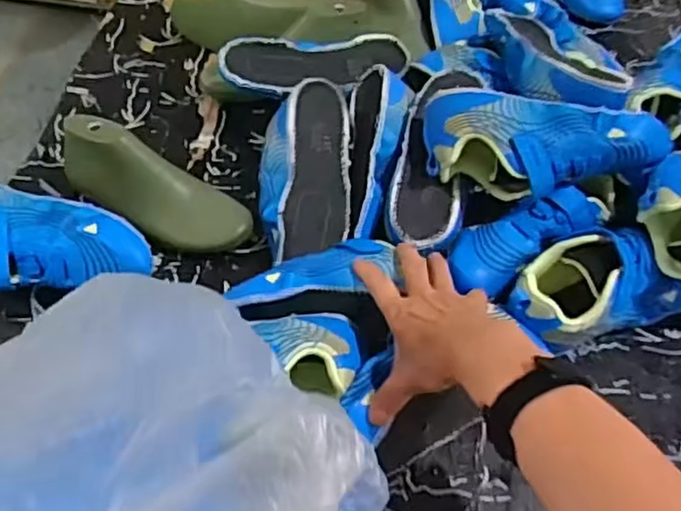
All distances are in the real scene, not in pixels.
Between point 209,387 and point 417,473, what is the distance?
298 millimetres

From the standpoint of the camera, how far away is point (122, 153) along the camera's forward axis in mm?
644

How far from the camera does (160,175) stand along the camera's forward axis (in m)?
0.658

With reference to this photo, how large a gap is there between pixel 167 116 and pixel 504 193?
0.400 metres

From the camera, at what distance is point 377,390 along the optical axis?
21.10 inches

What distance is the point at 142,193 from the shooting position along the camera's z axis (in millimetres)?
656

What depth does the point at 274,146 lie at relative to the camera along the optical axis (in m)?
0.679

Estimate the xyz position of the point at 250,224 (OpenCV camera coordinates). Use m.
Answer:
(-0.089, -0.032, 0.676)

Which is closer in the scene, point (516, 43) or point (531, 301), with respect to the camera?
point (531, 301)

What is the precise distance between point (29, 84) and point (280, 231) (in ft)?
1.539

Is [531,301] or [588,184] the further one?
[588,184]

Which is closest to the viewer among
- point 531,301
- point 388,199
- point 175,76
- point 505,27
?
point 531,301

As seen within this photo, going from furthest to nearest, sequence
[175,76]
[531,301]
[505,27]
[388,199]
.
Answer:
[175,76] → [505,27] → [388,199] → [531,301]

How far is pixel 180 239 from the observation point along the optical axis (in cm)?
66.4

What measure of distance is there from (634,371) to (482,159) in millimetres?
235

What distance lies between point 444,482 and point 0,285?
414mm

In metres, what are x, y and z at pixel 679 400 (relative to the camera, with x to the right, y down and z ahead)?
(0.296, 0.126, 0.613)

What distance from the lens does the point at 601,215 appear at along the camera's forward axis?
654 millimetres

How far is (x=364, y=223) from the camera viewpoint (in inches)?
25.61

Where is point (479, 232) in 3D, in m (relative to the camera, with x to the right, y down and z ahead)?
(0.128, -0.022, 0.634)

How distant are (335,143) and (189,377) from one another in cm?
40.7

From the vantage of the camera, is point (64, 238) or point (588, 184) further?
point (588, 184)

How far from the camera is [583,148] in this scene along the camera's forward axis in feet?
1.952
